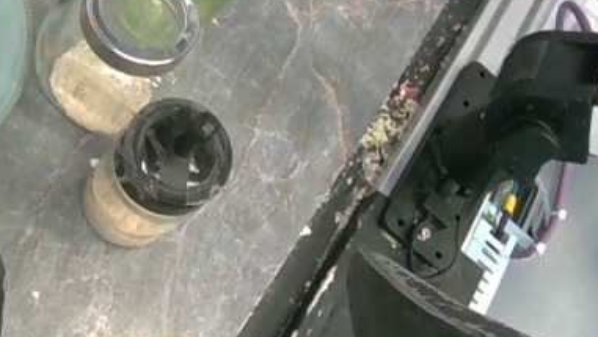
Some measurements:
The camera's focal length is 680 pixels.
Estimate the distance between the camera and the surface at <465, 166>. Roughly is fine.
56 cm
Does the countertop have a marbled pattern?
Yes, it does.
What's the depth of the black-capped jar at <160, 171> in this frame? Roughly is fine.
35 cm
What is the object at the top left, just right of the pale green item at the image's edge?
A clear glass jar
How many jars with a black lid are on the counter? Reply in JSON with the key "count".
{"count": 1}
